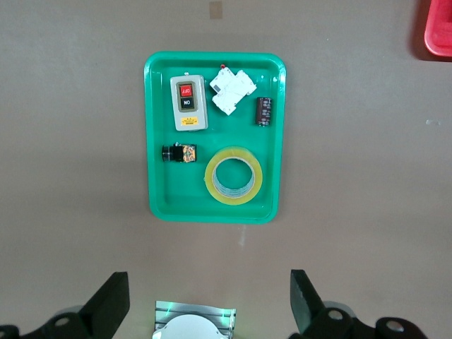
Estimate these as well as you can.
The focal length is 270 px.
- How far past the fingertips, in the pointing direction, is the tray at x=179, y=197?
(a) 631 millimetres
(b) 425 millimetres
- b
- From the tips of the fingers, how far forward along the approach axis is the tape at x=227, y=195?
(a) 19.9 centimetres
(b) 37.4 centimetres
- b
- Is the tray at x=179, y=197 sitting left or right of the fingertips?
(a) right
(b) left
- b
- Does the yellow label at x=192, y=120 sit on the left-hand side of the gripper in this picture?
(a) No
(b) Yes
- b
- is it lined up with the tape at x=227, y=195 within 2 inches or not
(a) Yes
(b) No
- a
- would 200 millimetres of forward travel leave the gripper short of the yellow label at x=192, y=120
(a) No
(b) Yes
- b
